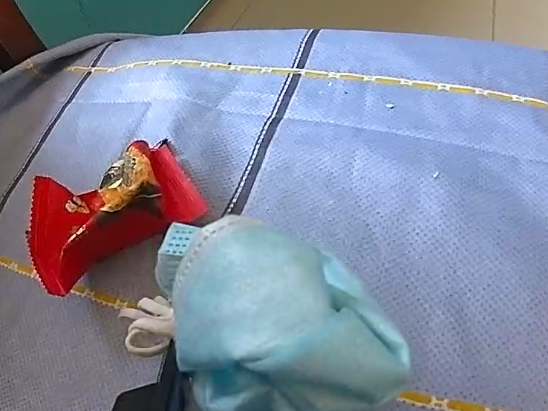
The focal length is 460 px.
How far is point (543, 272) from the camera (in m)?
0.151
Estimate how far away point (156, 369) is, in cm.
17.9
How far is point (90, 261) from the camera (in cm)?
21.0
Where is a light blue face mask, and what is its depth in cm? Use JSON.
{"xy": [284, 346], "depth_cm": 7.9}
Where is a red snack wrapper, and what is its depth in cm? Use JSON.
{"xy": [144, 192], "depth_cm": 20.1}
